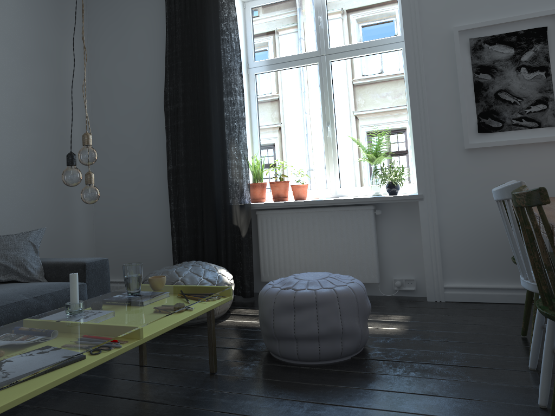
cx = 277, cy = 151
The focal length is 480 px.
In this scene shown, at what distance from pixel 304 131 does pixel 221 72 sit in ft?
3.08

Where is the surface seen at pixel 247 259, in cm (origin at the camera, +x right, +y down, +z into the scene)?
(-24, 88, 387)

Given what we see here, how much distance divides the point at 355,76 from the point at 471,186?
1434 mm

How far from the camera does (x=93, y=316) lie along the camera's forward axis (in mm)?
8685

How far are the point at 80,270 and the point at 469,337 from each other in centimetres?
238

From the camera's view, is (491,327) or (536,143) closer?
(491,327)

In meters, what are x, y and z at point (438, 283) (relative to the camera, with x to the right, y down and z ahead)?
(1.15, 0.95, 3.42)

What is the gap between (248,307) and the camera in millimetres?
3590

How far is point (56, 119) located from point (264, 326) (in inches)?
118

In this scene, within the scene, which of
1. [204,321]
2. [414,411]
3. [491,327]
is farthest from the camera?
[204,321]

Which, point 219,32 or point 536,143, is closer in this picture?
point 536,143

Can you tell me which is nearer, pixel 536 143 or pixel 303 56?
pixel 536 143

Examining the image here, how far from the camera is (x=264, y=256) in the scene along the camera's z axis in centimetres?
401

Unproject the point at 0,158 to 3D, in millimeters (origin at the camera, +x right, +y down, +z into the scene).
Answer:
(-2240, 59, 3857)

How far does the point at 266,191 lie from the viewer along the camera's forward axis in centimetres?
454

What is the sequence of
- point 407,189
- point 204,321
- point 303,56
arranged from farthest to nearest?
point 303,56, point 407,189, point 204,321

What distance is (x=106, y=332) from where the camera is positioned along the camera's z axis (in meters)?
8.58

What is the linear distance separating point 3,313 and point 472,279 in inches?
115

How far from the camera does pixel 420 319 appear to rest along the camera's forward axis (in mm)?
2992

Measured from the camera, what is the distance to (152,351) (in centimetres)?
271

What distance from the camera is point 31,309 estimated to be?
2644mm

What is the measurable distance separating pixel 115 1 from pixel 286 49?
1.79 metres

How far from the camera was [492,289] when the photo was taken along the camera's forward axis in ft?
10.8
